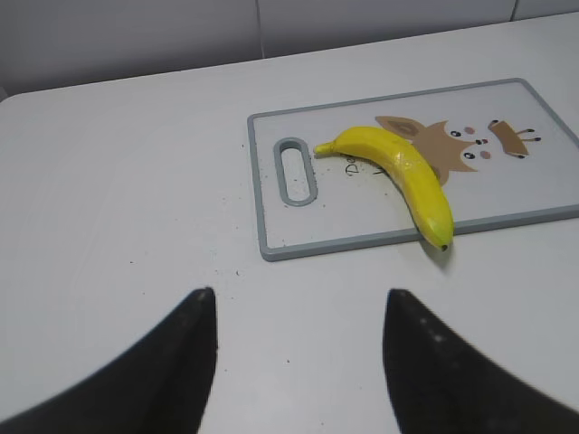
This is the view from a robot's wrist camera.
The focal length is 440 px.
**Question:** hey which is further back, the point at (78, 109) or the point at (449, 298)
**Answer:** Farther: the point at (78, 109)

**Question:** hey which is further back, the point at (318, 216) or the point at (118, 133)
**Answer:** Farther: the point at (118, 133)

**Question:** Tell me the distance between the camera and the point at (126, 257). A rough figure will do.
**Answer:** Depth: 45 centimeters.

